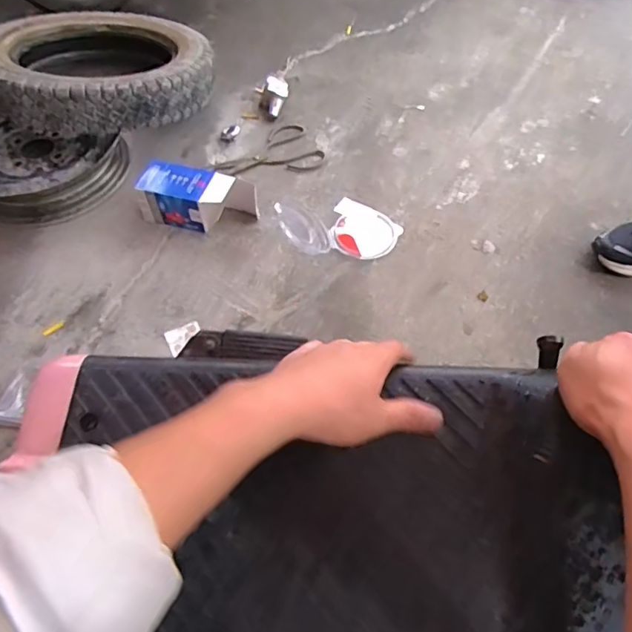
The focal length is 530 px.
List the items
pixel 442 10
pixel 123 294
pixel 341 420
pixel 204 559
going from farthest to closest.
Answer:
pixel 442 10, pixel 123 294, pixel 204 559, pixel 341 420

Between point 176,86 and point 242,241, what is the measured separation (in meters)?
0.33

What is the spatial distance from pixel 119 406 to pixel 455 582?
0.931 ft

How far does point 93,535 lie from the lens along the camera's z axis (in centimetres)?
24.9

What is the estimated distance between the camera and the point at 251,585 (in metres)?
0.38

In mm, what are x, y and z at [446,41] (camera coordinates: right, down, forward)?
(334, -698, 1319)

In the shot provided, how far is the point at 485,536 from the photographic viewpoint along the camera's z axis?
372 mm

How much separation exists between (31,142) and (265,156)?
1.427 feet

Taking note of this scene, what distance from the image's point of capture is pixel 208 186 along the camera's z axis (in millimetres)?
911

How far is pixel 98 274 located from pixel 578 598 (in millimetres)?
798

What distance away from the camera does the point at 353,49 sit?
4.328 feet

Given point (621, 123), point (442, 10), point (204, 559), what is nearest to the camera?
point (204, 559)

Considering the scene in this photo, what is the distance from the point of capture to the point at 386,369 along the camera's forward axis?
0.39 m

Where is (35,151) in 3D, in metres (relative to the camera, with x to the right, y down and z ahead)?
(-0.520, -0.305, 0.990)

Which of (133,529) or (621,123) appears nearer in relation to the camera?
(133,529)

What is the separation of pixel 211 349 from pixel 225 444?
22.1 cm

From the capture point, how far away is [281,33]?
1357 millimetres

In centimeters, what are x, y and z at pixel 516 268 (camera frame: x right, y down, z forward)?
(35.2, -8.3, 90.8)

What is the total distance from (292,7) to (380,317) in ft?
3.41

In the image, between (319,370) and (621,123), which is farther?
(621,123)

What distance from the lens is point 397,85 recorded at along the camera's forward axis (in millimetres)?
1224

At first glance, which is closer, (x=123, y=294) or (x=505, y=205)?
(x=123, y=294)

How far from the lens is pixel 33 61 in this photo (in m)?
1.09
